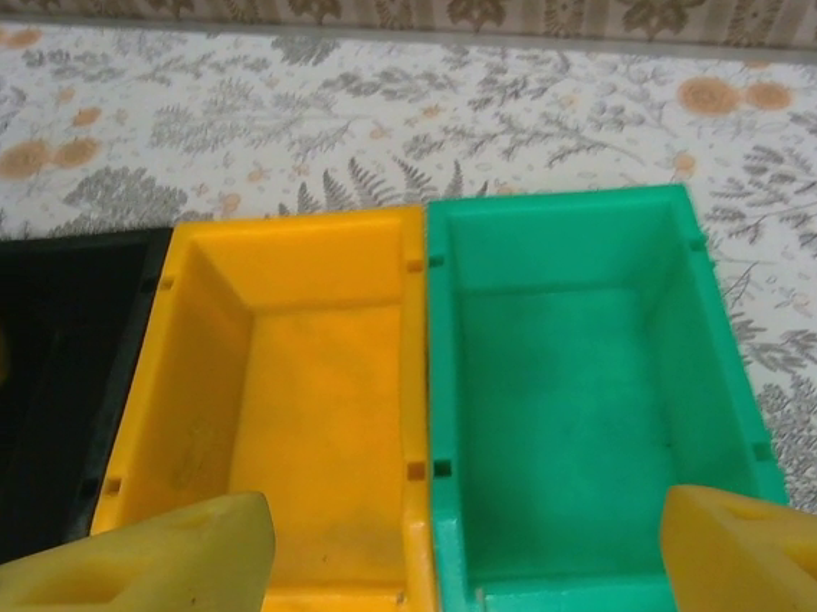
The side of the gripper that the square green plastic bin seen at (591,388) is on is the right.
Only counting the approach direction, the yellow bin seen at (278,381) is forward of the fingertip plane by 0.188 m.
The distance separating the shadowy black bin seen at (74,295) from the fingertips is 0.314 m.
Along the tool axis, the square green plastic bin seen at (591,388) sits beyond the tool tip by 0.172 m.
